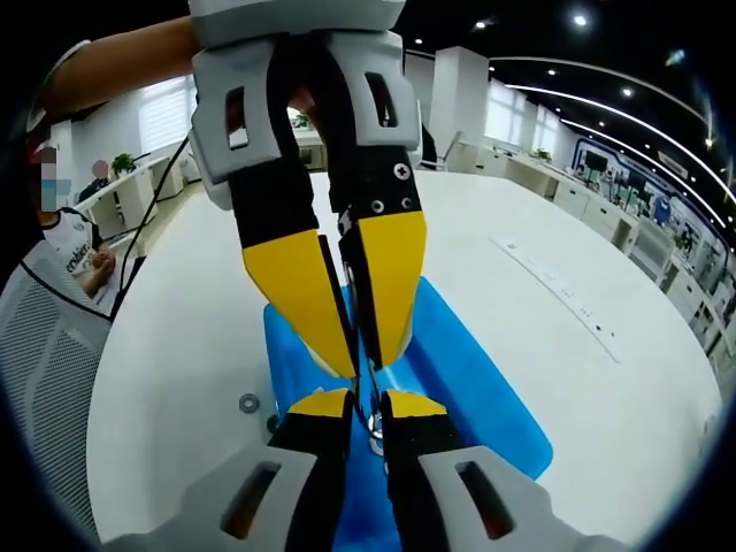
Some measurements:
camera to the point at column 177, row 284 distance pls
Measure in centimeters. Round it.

Approximately 23 centimeters.

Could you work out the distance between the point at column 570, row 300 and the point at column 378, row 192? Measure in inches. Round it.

Approximately 13 inches.

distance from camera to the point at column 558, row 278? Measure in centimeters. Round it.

Approximately 30 centimeters.

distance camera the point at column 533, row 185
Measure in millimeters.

Approximately 2494 millimeters.

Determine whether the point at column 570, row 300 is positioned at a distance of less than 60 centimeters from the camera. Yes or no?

Yes.

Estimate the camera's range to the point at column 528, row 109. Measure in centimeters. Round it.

Approximately 358 centimeters.

